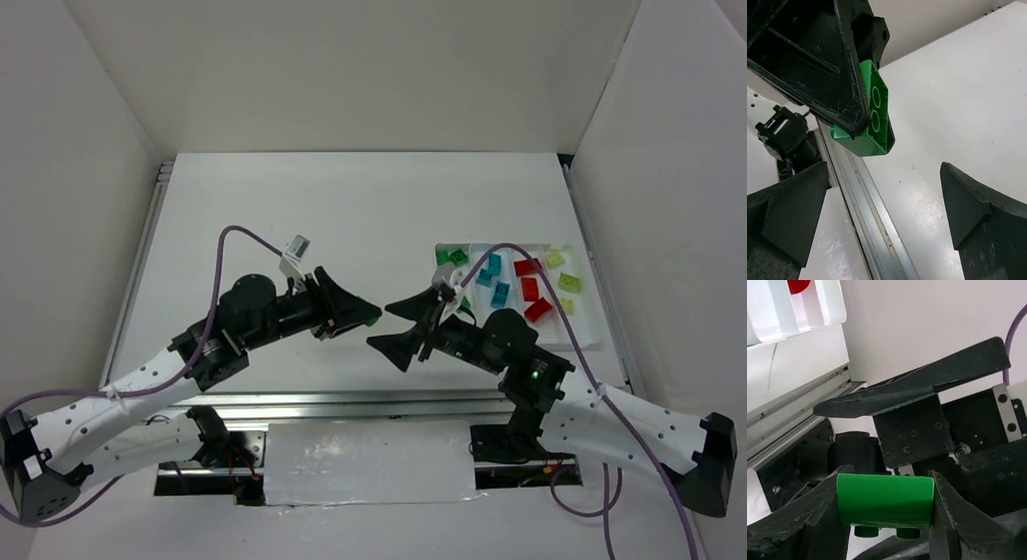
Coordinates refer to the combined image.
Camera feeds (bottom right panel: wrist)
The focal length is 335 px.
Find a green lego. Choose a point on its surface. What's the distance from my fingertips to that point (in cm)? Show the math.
Where the fingertips would meet: pixel (888, 475), depth ≈ 14.9 cm
Green lego: pixel (885, 500), depth ≈ 10.6 cm
Ahead = object depth - fingertip depth = 10.6 - 14.9 = -4.3 cm
Right of the fingertips ≈ 0.1 cm
Down from the fingertips ≈ 0.3 cm
Straight-line distance = √(ahead² + right² + down²) = √((-4.3)² + 0.1² + 0.3²) = 4.3 cm
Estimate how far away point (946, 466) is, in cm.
21.9
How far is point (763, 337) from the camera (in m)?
0.465
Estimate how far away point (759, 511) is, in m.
0.450
